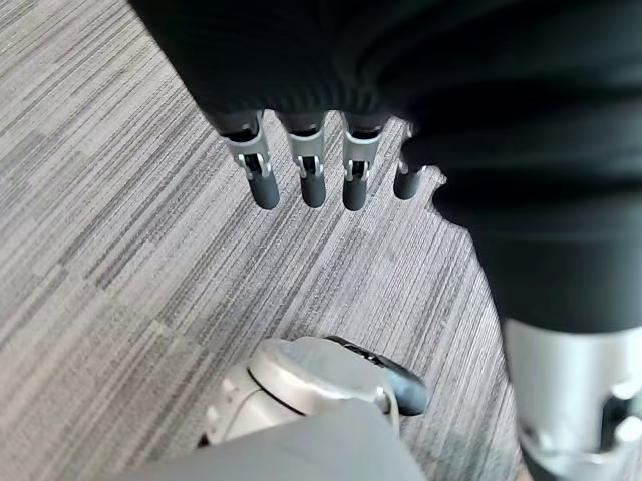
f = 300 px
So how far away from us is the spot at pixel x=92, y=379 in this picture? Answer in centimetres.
~42.9 centimetres
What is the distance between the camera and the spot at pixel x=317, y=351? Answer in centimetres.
~25.2 centimetres
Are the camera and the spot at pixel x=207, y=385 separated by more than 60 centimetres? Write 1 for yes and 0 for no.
0
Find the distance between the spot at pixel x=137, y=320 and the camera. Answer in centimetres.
~45.9 centimetres
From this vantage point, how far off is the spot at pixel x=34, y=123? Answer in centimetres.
~54.5 centimetres
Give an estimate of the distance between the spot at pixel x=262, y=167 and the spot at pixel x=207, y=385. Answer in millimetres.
~409 millimetres
